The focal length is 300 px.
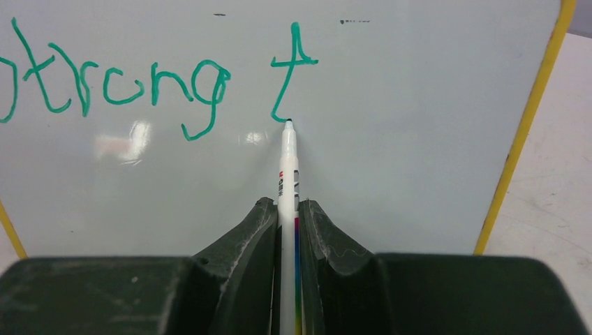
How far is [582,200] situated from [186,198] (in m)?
0.422

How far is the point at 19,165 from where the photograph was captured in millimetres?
200

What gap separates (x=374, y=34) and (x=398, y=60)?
0.062 ft

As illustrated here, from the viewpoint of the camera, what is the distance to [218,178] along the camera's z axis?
0.196 m

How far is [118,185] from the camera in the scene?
203 mm

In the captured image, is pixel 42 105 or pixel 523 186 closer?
pixel 42 105

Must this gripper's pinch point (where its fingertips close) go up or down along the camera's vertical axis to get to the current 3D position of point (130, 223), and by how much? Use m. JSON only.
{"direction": "down", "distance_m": 0.023}

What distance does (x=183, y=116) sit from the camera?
179 mm

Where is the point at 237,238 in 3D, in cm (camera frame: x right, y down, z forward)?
(-1.7, 2.1, 9.0)

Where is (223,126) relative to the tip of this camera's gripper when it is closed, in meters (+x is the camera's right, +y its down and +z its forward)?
(-0.039, -0.042, 0.031)

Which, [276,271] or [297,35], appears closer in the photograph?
[276,271]

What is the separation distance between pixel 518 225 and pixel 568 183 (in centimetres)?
8.9

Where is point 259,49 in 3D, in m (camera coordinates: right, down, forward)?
(-0.018, -0.062, 0.161)

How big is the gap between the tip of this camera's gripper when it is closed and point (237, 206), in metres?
0.066

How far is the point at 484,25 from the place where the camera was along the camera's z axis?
0.149m

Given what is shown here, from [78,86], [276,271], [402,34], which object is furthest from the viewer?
[78,86]

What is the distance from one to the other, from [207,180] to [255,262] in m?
0.132

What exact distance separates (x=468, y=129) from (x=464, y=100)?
18 mm

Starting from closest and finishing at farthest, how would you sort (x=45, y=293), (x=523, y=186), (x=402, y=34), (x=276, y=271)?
(x=45, y=293) → (x=276, y=271) → (x=402, y=34) → (x=523, y=186)

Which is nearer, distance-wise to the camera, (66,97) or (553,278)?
(553,278)

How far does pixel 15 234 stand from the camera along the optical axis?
0.225 meters

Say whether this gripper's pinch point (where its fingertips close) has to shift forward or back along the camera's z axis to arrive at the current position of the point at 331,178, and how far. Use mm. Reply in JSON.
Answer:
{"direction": "forward", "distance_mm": 41}

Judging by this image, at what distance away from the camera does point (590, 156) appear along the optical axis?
14.36 inches

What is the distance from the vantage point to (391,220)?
0.661ft

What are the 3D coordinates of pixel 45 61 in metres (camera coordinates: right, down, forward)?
(-0.141, -0.060, 0.170)

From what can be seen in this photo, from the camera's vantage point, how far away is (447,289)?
0.030 meters

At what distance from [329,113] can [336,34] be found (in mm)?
42
